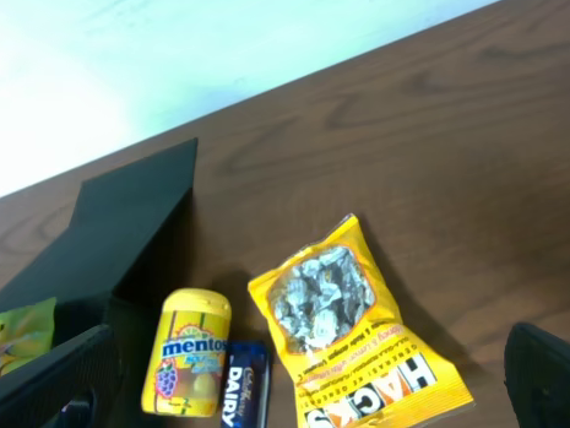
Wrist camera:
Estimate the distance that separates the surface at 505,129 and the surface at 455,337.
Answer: Approximately 7.3 inches.
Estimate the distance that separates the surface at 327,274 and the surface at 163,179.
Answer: Approximately 11.3 inches.
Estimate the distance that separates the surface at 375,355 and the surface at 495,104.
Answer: Approximately 9.8 inches.
